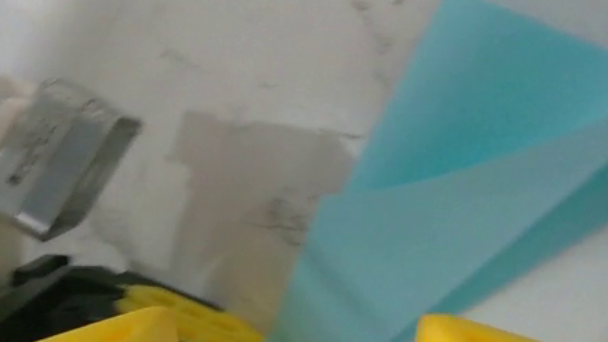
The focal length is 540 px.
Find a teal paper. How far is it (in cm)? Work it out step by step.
Position in the image: (521, 134)
Edge pixels: (411, 62), (534, 265)
Size in pixels = √((534 − 411)² + (265 − 62)²) = 237 px
Actual size ≈ 7.3 cm
Depth = focal length × actual size / size in pixels = 540 × 7.3 / 237 = 16.6 cm
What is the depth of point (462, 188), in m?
0.17
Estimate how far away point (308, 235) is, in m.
0.19
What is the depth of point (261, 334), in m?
0.20
